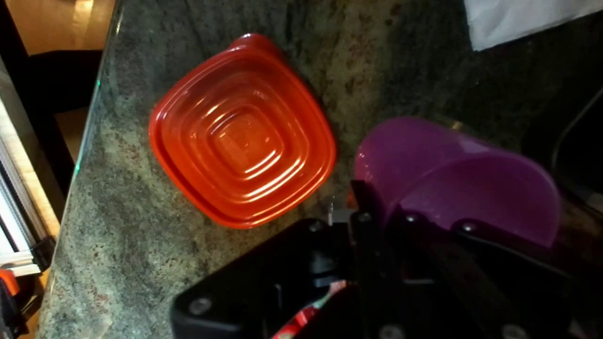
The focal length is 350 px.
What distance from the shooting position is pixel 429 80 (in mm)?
313

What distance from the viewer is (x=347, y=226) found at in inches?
5.17

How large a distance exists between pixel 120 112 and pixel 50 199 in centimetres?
15.2

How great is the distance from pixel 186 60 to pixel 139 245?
205 millimetres

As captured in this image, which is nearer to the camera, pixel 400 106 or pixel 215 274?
pixel 215 274

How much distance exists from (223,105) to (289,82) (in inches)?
2.56

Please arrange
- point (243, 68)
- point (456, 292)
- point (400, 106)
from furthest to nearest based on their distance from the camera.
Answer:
point (400, 106), point (243, 68), point (456, 292)

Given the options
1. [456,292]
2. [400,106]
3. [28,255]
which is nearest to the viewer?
[456,292]

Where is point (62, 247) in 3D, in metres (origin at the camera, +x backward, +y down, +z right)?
(-0.376, 0.083, -0.262)

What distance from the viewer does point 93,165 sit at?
0.344 m

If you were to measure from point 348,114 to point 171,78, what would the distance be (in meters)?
0.166

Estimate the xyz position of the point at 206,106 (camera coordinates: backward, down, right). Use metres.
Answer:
(-0.315, -0.059, -0.089)

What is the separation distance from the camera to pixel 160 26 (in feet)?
0.987

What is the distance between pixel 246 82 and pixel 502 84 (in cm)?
23.1

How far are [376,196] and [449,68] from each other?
0.698 ft

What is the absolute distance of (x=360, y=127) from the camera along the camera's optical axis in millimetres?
328

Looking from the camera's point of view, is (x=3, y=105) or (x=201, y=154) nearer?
(x=201, y=154)

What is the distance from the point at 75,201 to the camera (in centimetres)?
35.8

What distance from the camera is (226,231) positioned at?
1.205 ft

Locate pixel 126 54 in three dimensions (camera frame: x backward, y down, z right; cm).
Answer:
(-30.9, -10.4, -15.9)

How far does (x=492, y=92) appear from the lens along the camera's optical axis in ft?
1.036

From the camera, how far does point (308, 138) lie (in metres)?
0.325

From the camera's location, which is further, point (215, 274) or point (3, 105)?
point (3, 105)
